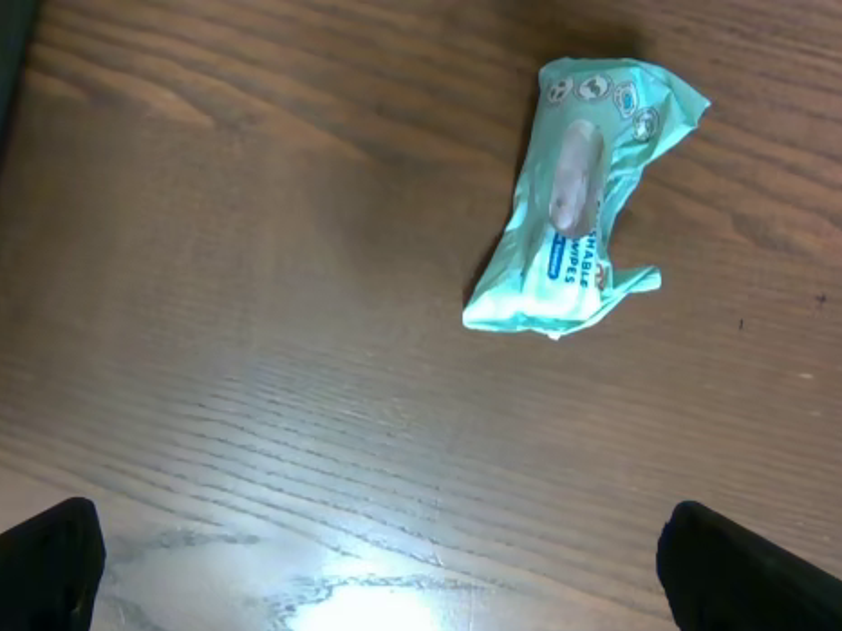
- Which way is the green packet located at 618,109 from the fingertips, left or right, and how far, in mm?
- Right by 93 mm.
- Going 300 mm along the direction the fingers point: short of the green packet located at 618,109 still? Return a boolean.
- False
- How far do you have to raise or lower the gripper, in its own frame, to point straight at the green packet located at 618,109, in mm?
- Up by 49 mm.
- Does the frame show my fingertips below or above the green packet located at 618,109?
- Below.
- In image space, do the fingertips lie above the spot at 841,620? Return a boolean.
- True.
